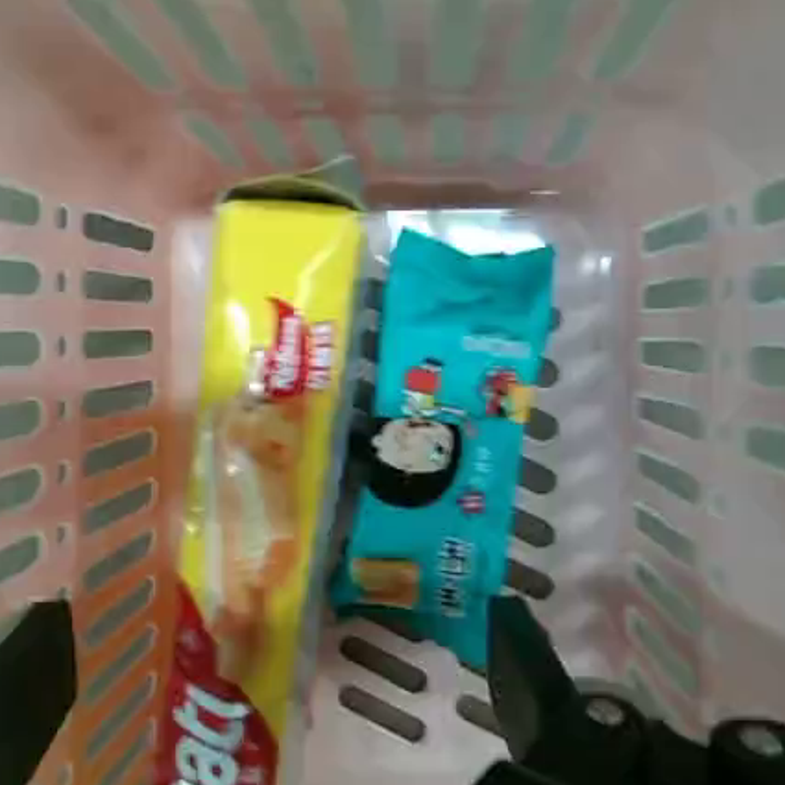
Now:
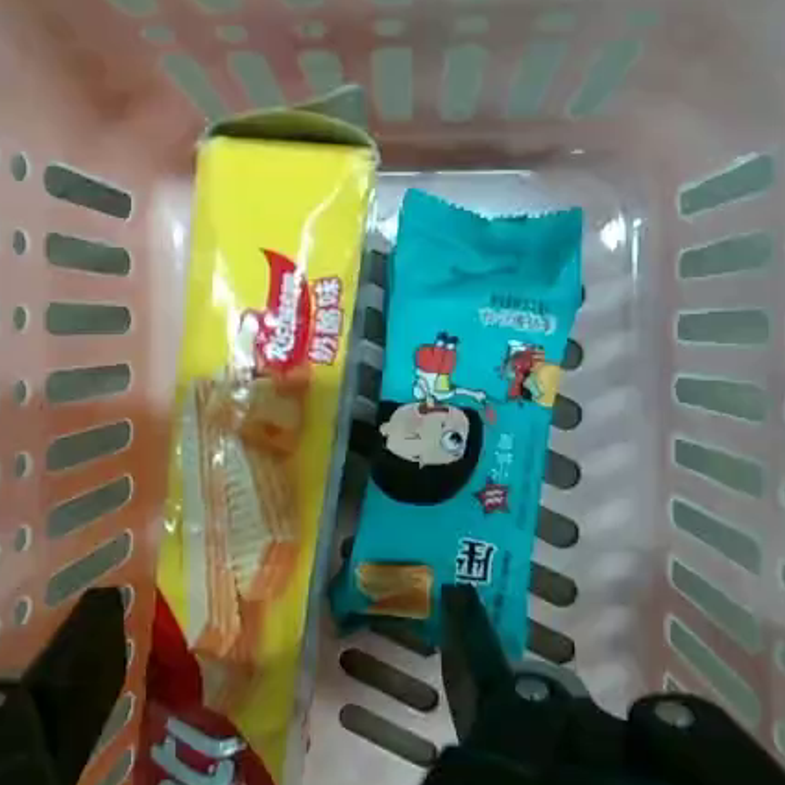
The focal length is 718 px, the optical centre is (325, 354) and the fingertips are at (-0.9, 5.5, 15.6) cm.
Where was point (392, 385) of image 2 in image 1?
[384, 400]
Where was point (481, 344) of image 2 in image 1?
[462, 367]
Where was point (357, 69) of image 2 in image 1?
[353, 128]
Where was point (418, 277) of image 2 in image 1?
[407, 307]
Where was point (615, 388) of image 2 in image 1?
[588, 404]
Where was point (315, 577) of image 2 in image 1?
[313, 570]
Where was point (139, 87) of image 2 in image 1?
[163, 144]
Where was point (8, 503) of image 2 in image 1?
[52, 504]
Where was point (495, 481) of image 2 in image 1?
[474, 487]
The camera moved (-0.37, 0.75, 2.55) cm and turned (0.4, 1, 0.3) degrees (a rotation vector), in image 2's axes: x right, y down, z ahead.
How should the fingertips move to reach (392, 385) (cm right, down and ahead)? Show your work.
Same point in image 1: (384, 400)
Lens distortion: small
Corrected for the turn = (384, 400) rotated by (-0.4, -1, -0.3) degrees = (372, 405)
Parallax in x = 372 - 392 = -20 px
Pixels from centre = 372 - 325 = 47 px
Depth = (focal length · move right - pixels from centre · move ahead) / parallax = (718 · (-0.37) - 47 · 2.55) / (-20) = (-265.66 - 119.85) / (-20) = -385.51 / (-20) = 19.3 cm
Right of the camera = (x - centre x) · depth / focal length = (392 - 325) · 19.3 / 718 = 1.8 cm
Down from the camera = (y - centre y) · depth / focal length = (385 - 354) · 19.3 / 718 = 0.8 cm
From the fingertips = (right, down, depth) - fingertips = (1.8, 0.8, 19.3) - (-0.9, 5.5, 15.6) = (2.7, -4.7, 3.7) cm
Between the fingers? no
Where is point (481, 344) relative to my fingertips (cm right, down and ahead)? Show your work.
Same point in image 1: (462, 367)
Lens distortion: small
Corrected for the turn = (462, 367) rotated by (-0.4, -1, -0.3) degrees = (449, 371)
Parallax in x = 449 - 481 = -32 px
Pixels from centre = 449 - 325 = 124 px
Depth = (focal length · move right - pixels from centre · move ahead) / parallax = (718 · (-0.37) - 124 · 2.55) / (-32) = (-265.66 - 316.2) / (-32) = -581.86 / (-32) = 18.2 cm
Right of the camera = (x - centre x) · depth / focal length = (481 - 325) · 18.2 / 718 = 4.0 cm
Down from the camera = (y - centre y) · depth / focal length = (344 - 354) · 18.2 / 718 = -0.3 cm
From the fingertips = (right, down, depth) - fingertips = (4.0, -0.3, 18.2) - (-0.9, 5.5, 15.6) = (4.9, -5.8, 2.6) cm
Between the fingers? no
